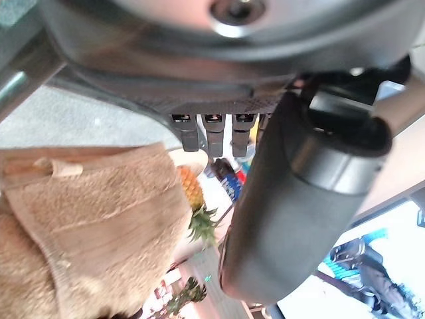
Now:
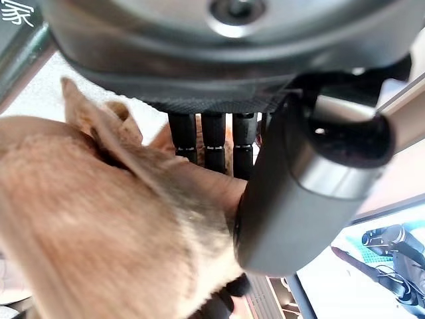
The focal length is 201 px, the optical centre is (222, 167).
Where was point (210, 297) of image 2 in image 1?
out of view
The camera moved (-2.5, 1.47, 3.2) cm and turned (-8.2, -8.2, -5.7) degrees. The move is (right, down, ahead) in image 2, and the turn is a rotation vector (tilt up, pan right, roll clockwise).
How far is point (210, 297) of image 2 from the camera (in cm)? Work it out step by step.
Match in image 1: out of view, so can't triangulate
Depth by eye ~ 11.4 cm
